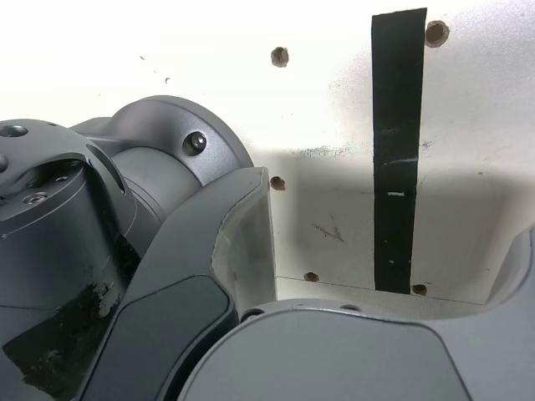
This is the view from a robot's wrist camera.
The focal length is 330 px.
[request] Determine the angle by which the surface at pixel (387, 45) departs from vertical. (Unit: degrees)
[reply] 89
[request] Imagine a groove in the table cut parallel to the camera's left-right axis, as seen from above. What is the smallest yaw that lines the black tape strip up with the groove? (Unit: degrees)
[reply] 80
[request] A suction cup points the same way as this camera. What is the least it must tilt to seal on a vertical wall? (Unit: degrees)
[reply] 53
